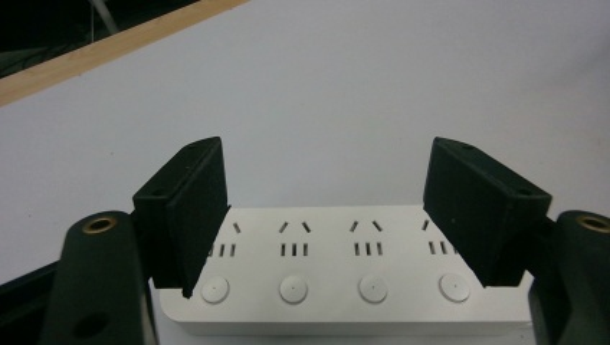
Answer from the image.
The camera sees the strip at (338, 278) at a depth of 16.8 centimetres.
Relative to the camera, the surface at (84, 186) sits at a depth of 25.5 centimetres.
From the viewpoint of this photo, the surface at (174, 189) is 7.7 centimetres away.
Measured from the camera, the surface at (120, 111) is 31.0 centimetres away.
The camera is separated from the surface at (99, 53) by 39.2 centimetres.
